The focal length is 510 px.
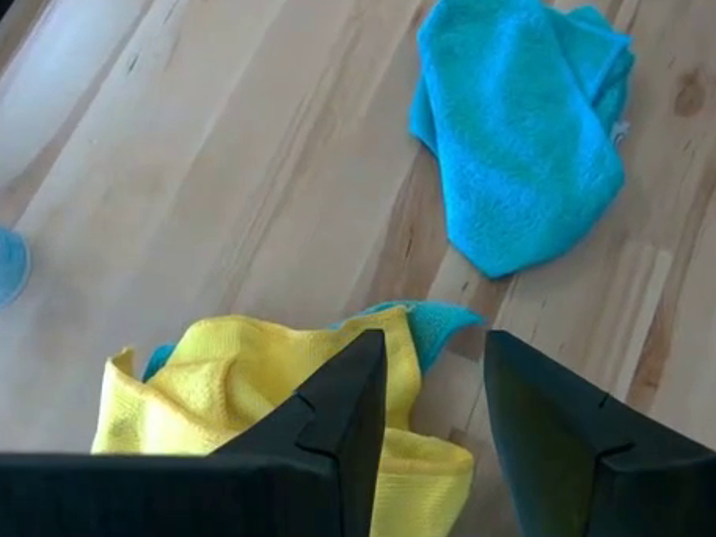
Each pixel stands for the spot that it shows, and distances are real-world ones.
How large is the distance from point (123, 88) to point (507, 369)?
367 mm

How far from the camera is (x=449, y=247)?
0.320 meters

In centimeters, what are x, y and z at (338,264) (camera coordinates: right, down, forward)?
(-1.2, -0.3, 32.5)

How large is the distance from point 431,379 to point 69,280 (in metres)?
0.239

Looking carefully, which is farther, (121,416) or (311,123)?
(311,123)

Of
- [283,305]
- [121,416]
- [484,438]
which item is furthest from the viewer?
[283,305]

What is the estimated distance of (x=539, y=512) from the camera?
7.6cm

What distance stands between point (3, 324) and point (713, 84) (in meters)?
0.494

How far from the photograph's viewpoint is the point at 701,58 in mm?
331

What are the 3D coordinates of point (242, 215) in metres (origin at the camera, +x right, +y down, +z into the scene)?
(-0.074, -0.034, 0.338)

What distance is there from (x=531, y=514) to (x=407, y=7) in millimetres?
360

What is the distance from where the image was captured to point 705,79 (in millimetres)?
328

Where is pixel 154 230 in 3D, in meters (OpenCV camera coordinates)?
(-0.132, -0.025, 0.341)

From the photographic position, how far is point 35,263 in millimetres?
344

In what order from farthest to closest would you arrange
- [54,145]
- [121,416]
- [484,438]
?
[54,145] > [484,438] > [121,416]

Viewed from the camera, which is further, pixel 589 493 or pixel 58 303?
pixel 58 303

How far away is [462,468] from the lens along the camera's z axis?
0.813ft

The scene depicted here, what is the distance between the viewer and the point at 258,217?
337 mm

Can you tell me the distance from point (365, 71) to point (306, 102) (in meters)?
0.046

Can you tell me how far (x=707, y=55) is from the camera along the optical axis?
1.086 ft

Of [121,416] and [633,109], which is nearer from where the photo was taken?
[121,416]

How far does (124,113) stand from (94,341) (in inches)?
6.14

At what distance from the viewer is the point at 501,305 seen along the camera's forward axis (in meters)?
0.310
